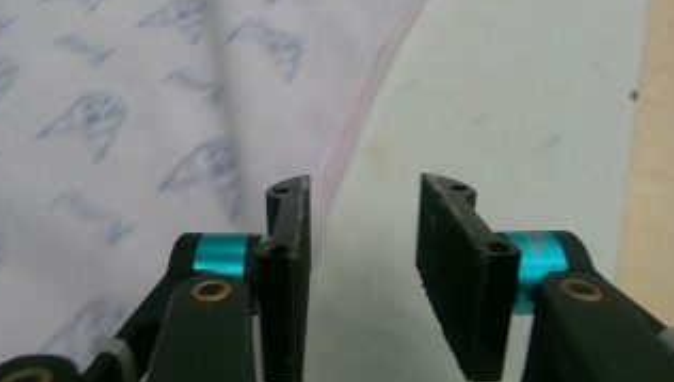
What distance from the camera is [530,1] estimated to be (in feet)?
0.625

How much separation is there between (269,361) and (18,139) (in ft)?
0.452

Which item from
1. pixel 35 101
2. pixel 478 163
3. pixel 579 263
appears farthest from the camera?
pixel 35 101

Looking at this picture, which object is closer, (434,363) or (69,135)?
(434,363)

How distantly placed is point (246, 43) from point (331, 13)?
0.037m

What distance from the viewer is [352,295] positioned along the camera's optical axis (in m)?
0.124

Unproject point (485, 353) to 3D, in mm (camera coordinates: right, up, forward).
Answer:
(24, -26, 76)

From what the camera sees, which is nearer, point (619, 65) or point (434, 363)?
point (434, 363)

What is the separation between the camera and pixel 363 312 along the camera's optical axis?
0.122m

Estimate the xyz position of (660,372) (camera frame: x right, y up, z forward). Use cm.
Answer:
(3.7, -2.1, 5.4)

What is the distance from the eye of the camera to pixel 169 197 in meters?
0.143

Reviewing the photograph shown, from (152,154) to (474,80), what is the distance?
0.114 metres

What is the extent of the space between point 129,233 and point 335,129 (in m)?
0.073

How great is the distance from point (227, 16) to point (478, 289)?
16.2cm

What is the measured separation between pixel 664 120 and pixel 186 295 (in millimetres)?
181

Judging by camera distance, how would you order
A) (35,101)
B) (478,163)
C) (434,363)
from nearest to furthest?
(434,363), (478,163), (35,101)

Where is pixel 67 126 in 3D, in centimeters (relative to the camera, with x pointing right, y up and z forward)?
(-9.6, 2.3, 16.0)

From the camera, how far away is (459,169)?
0.146 meters

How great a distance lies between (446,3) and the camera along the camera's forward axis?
0.627ft

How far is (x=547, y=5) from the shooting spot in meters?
0.189

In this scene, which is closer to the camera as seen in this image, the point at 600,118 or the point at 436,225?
the point at 436,225

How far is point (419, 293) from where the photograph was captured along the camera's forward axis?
0.409ft

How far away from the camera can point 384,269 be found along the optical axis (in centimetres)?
12.8
